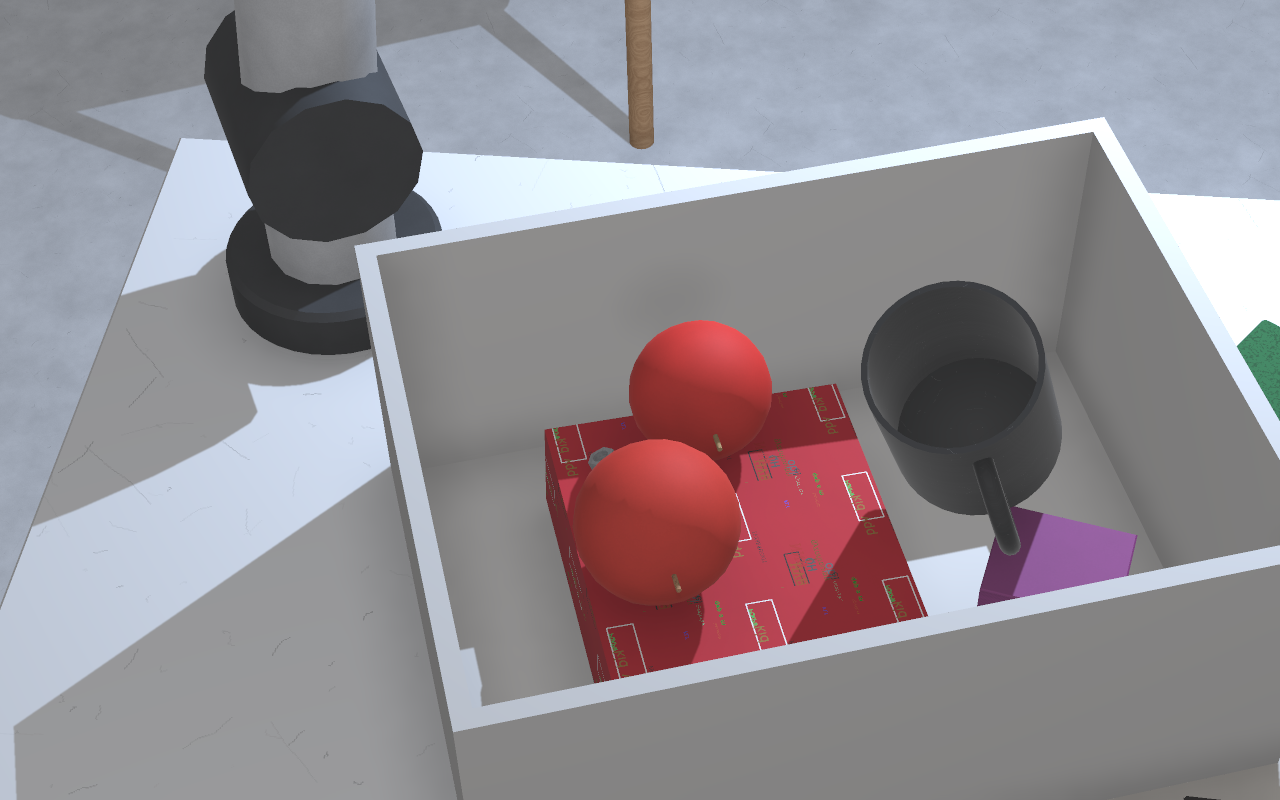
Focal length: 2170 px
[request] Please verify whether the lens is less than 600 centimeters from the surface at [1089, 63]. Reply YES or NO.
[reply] YES
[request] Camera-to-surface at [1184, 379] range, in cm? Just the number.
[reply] 107.8
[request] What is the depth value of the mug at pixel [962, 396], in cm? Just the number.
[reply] 109.5
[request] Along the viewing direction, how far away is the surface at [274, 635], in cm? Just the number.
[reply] 114.2
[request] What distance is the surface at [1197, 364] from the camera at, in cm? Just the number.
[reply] 105.9
